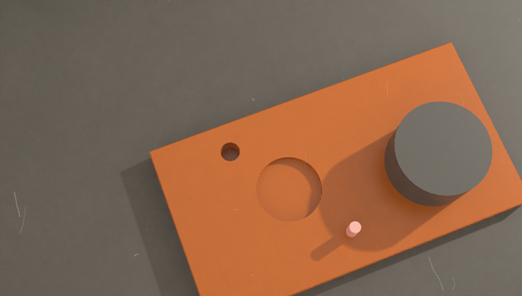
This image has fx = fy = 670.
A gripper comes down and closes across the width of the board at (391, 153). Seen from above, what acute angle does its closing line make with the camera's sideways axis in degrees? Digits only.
67

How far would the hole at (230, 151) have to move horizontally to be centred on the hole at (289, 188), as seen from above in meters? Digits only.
0.03

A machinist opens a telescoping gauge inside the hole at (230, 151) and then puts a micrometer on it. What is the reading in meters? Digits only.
0.01

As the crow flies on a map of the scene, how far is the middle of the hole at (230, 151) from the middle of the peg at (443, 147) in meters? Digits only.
0.09

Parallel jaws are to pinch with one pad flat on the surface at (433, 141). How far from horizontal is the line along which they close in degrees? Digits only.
90

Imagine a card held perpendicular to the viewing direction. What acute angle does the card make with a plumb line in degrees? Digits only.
74

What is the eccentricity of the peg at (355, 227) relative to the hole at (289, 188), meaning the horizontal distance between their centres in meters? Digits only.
0.03

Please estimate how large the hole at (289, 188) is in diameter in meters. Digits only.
0.03

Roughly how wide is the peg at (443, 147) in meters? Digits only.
0.04

